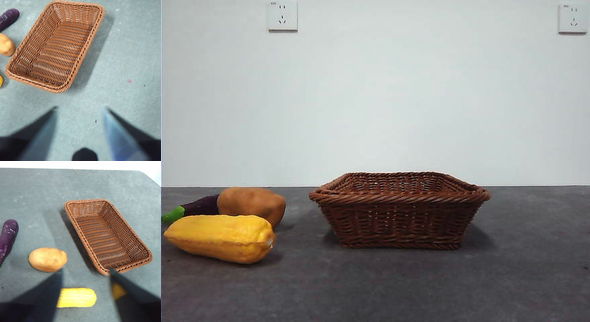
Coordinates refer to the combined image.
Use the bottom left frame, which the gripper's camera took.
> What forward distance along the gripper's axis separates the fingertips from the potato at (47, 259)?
20.8 centimeters more.
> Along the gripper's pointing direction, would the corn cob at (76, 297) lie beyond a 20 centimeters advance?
No
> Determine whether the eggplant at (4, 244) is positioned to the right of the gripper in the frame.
No
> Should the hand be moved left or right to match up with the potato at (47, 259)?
From what I can see, left.
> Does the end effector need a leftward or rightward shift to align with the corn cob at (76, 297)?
For the corn cob at (76, 297), it's left.
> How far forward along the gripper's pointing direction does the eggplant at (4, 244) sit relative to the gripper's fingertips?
Around 23.9 centimeters to go.
